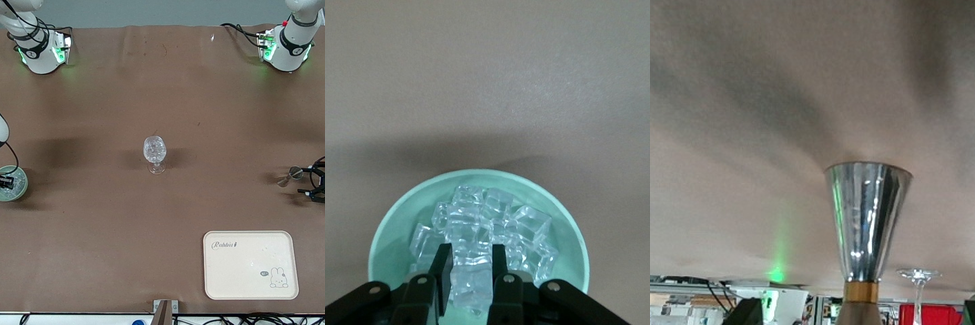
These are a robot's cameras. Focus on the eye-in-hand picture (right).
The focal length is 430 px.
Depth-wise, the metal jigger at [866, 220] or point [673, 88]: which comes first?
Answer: point [673, 88]
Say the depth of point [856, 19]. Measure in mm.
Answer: 92mm
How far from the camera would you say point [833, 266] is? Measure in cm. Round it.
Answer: 61cm
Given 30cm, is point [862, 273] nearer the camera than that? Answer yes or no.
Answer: yes
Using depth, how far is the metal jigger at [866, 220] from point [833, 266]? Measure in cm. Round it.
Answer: 44cm
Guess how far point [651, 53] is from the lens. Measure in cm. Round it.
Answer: 12cm
